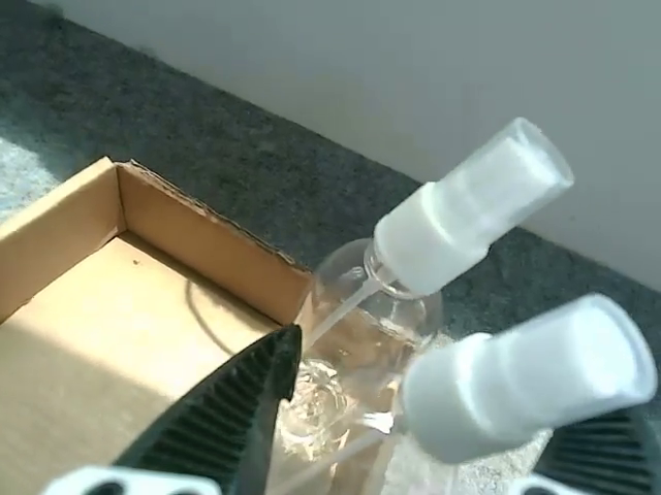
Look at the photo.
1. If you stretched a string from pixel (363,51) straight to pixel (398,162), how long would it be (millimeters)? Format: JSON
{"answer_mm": 74}
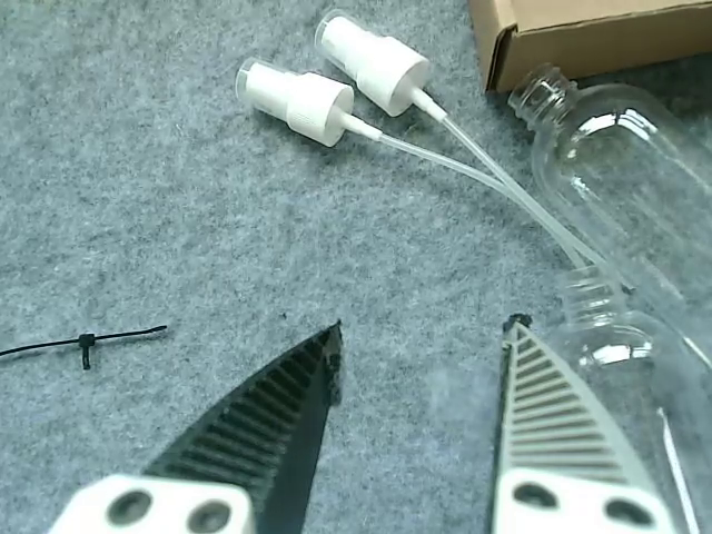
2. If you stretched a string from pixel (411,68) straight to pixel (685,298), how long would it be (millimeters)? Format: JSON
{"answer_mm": 121}
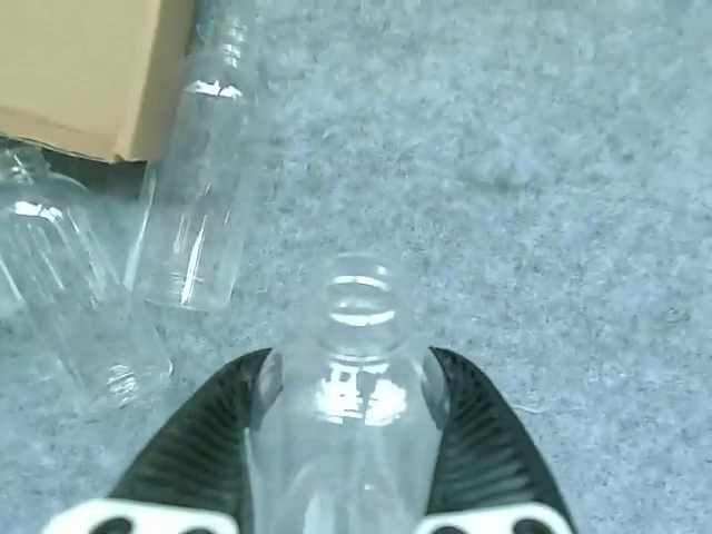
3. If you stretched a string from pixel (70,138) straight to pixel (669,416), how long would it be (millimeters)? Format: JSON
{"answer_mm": 294}
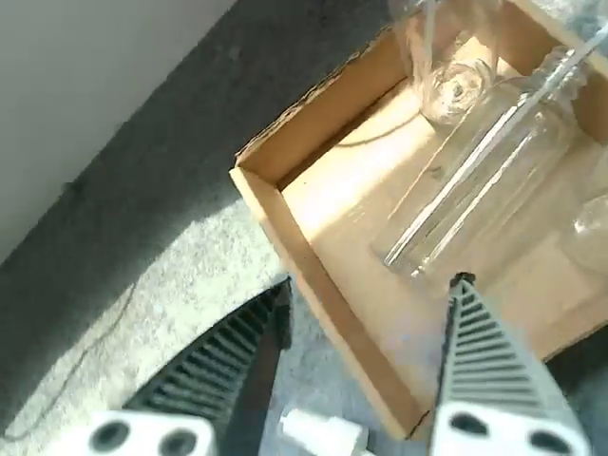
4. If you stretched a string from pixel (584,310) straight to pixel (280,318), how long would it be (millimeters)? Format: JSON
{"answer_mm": 136}
